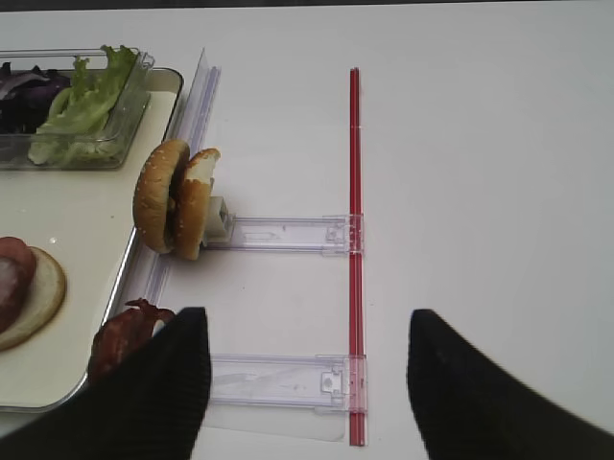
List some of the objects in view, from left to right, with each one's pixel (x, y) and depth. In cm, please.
- red sausage: [11, 247], 38.2 cm
- red sausage: [13, 286], 35.0 cm
- purple lettuce: [26, 98], 47.0 cm
- round bread slice: [45, 295], 36.8 cm
- green lettuce: [82, 108], 44.5 cm
- beige tray: [83, 219], 42.5 cm
- clear plastic container: [107, 149], 43.9 cm
- round bread slice: [159, 178], 33.5 cm
- clear plastic rail: [193, 125], 49.4 cm
- round bread slice: [195, 189], 34.1 cm
- clear plastic rail: [322, 383], 33.1 cm
- clear plastic rail: [338, 235], 40.4 cm
- red strip: [357, 420], 31.6 cm

